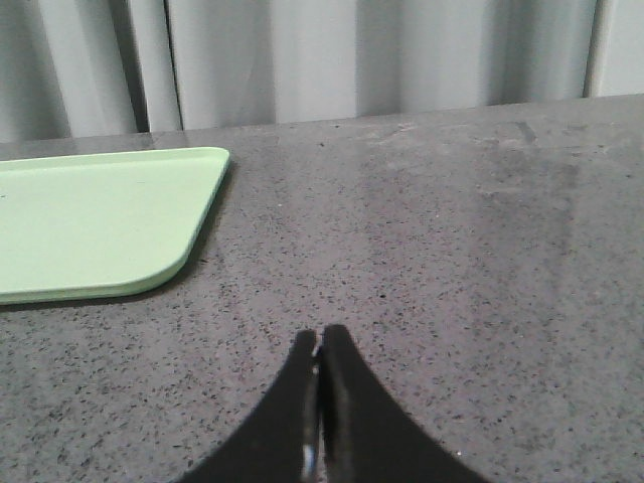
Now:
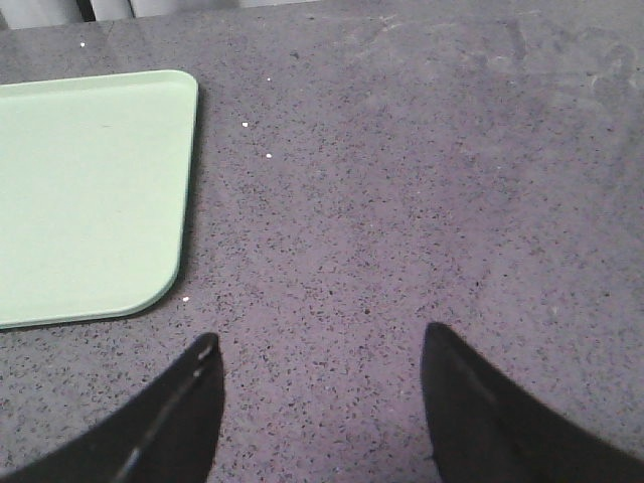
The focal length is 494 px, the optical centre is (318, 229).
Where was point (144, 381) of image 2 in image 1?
[127, 349]
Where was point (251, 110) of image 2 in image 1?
[276, 173]
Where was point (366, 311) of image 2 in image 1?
[382, 296]
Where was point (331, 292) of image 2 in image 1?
[344, 282]
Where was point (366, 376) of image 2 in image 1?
[381, 345]
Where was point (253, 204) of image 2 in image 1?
[269, 226]
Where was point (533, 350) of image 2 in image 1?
[578, 324]
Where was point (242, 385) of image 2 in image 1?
[236, 352]
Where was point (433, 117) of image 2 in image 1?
[450, 173]
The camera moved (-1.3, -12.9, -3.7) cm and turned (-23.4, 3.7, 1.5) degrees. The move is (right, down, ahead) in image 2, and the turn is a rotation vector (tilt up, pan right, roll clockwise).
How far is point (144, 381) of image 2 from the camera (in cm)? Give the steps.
Match in image 1: (127, 349)
Lens distortion: small
Without the rotation = (127, 349) rotated by (23.4, -3.7, -1.5) degrees = (93, 150)
Disparity in y = 150 - 381 = -231 px
Pixels from centre = 150 - 229 = -79 px
Depth = (focal length * move down - pixels from centre * move ahead) / disparity = (494 * (-12.9) - (-79) * (-3.7)) / (-231) = (-6372.6 - 292.3) / (-231) = -6664.9 / (-231) = 28.9 cm
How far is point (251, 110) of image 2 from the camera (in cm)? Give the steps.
Match in image 1: (276, 173)
Lens distortion: small
Without the rotation = (276, 173) rotated by (23.4, -3.7, -1.5) degrees = (230, -54)
Disparity in y = -54 - 110 = -164 px
Pixels from centre = -54 - 229 = -283 px
Depth = (focal length * move down - pixels from centre * move ahead) / disparity = (494 * (-12.9) - (-283) * (-3.7)) / (-164) = (-6372.6 - 1047.1) / (-164) = -7419.7 / (-164) = 45.2 cm
